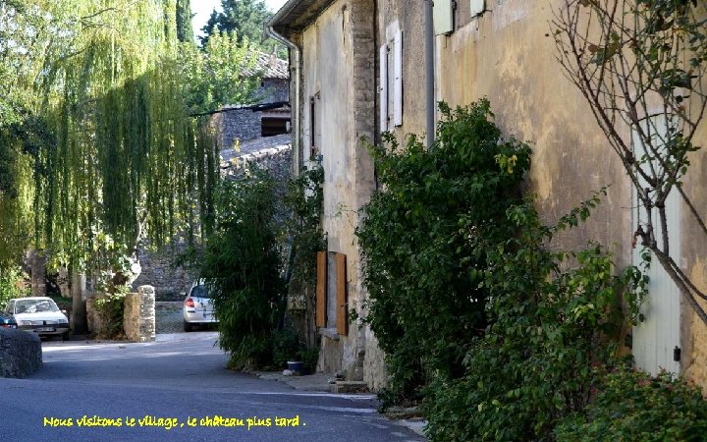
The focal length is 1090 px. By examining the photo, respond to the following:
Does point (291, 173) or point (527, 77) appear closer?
point (527, 77)

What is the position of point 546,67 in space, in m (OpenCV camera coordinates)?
(1.55, -1.24, 8.80)

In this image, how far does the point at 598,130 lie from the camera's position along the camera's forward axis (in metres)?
7.86

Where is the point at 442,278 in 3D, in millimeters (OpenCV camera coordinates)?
(755, 488, 9297)

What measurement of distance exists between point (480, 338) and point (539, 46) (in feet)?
8.47

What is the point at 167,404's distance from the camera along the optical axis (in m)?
11.5

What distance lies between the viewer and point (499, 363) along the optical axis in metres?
8.38

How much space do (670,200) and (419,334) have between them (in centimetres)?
359

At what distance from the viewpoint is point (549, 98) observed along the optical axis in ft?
28.8

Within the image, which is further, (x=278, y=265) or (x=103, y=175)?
(x=103, y=175)

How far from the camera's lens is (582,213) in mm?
7684

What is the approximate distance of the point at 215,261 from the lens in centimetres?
1906

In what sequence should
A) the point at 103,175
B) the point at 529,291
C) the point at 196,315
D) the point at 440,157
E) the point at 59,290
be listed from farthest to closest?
1. the point at 59,290
2. the point at 196,315
3. the point at 103,175
4. the point at 440,157
5. the point at 529,291

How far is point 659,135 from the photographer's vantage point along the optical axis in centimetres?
649

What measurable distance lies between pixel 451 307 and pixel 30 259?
32407 millimetres

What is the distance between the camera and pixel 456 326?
31.9 feet

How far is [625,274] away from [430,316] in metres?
2.70

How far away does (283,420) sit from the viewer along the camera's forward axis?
1056cm

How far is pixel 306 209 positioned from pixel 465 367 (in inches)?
368

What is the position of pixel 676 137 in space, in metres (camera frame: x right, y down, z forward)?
(1.87, -0.49, 6.34)

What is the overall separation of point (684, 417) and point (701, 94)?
182cm

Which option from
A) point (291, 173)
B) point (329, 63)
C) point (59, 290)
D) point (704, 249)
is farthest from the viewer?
point (59, 290)

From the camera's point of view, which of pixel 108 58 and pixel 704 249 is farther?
pixel 108 58
